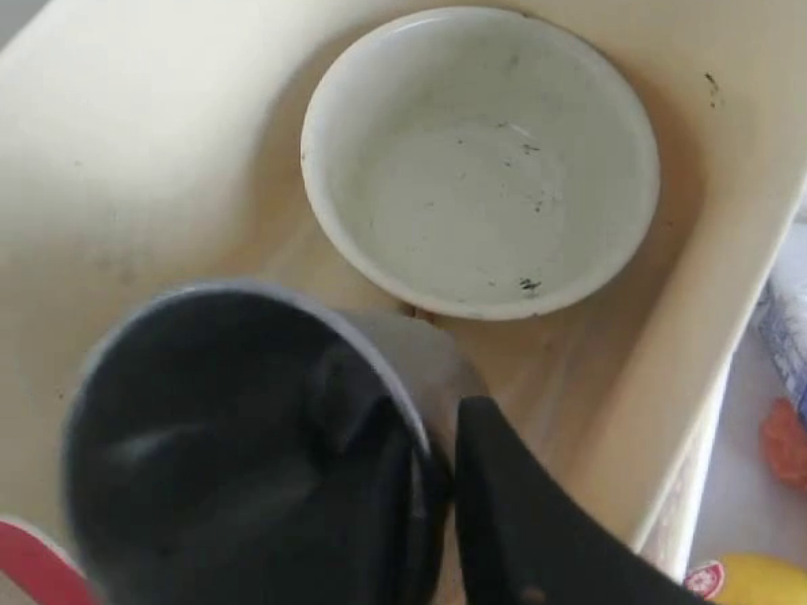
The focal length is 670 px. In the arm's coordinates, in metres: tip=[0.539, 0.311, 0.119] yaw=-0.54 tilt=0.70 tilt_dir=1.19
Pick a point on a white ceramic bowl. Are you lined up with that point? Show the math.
White ceramic bowl: pixel (481, 159)
Where the gripper would land if lowered straight down: (439, 447)
Gap right in the image ≈ 0.003 m
Gap up in the image ≈ 0.130 m
Image right, in the arm's axes = (cos(yaw), sin(yaw)) = (cos(-0.54), sin(-0.54)) = (0.858, -0.514)
Image up, in the arm's axes = (-sin(yaw), cos(yaw)) = (0.514, 0.858)
Move = gap right * image right + gap up * image up = 0.003 * (0.858, -0.514) + 0.130 * (0.514, 0.858) = (0.069, 0.110) m
Target = tip + move = (0.539, 0.311) + (0.069, 0.110) = (0.608, 0.421) m
Distance to move = sqrt(0.069^2 + 0.110^2) = 0.130 m
Lined up (within 0.02 m)? 0.130 >= 0.02, so no
